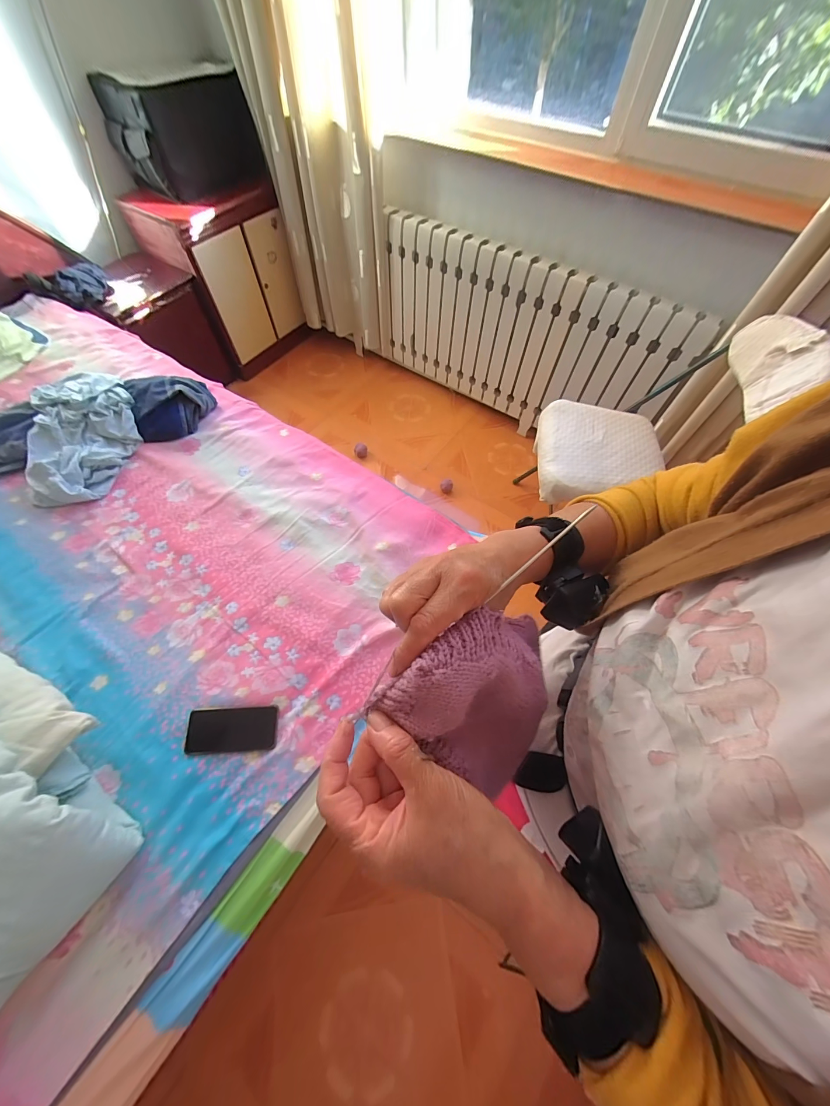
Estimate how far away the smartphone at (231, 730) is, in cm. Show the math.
Edge pixels: (186, 732), (277, 728)
Real span parallel to the image plane ≈ 17.3 cm
Apparent span = √((277 − 186)² + (732 − 728)²) = 91 px
Focal length ≈ 360 px
Depth = focal length × real span ÷ apparent span = 360 × 17.3 ÷ 91 = 68.4 cm
